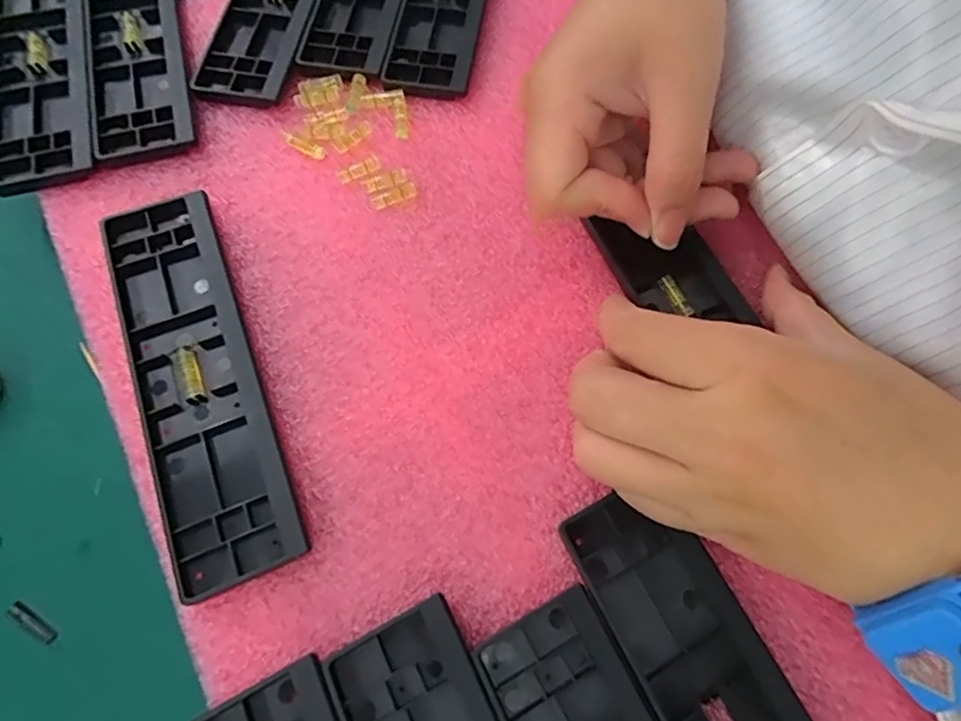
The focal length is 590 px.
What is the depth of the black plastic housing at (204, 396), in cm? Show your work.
Opposite edges: (139, 209), (247, 580)
Actual span ≈ 14.9 cm
Span in pixels = √((247 − 139)² + (580 − 209)²) = 386 px
Depth = focal length × actual span ÷ span in pixels = 590 × 14.9 ÷ 386 = 22.8 cm
